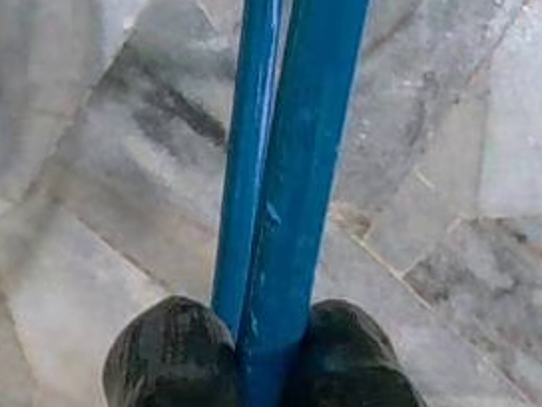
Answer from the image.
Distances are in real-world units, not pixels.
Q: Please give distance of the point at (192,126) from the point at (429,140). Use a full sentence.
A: The real-world distance between the point at (192,126) and the point at (429,140) is approximately 9.3 inches.
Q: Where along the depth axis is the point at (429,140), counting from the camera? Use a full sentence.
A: In camera coordinates, the point at (429,140) has a depth of 32.8 inches.
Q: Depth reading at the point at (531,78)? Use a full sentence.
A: From the lens, the point at (531,78) is about 33.5 inches away.
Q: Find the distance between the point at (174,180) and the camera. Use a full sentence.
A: In this image, the depth of the point at (174,180) is roughly 30.7 inches.
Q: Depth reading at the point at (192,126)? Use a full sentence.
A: The estimated depth of the point at (192,126) from the camera is 30.7 inches.
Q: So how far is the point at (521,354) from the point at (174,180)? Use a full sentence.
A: A straight line from the point at (521,354) to the point at (174,180) would be 16.2 inches long.
